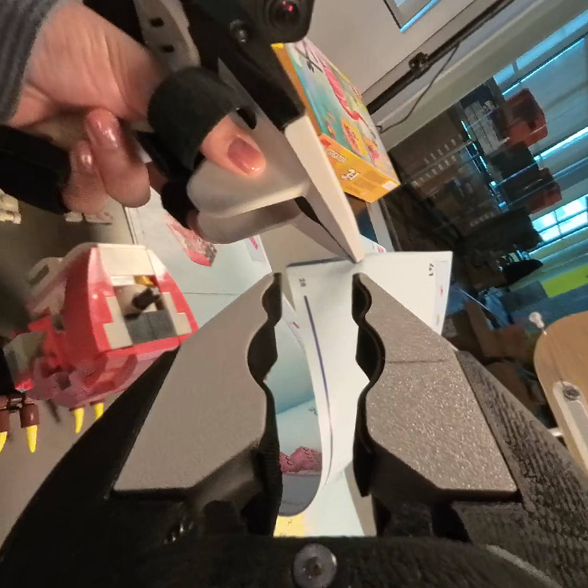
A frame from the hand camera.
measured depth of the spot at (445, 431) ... 2.8 inches
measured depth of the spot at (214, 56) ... 6.2 inches
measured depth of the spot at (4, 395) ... 5.8 inches
